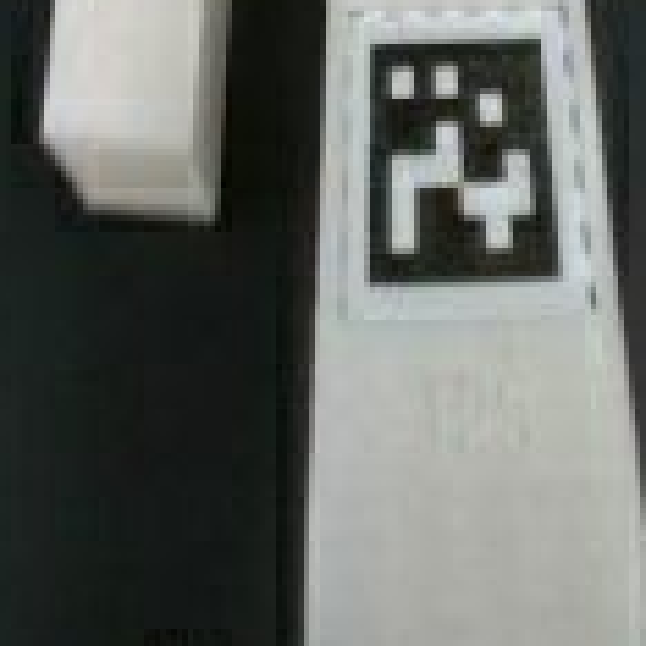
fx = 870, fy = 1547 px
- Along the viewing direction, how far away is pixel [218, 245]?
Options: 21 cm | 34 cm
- 21 cm
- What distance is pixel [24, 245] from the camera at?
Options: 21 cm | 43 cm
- 21 cm
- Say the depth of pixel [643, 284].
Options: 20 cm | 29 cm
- 20 cm
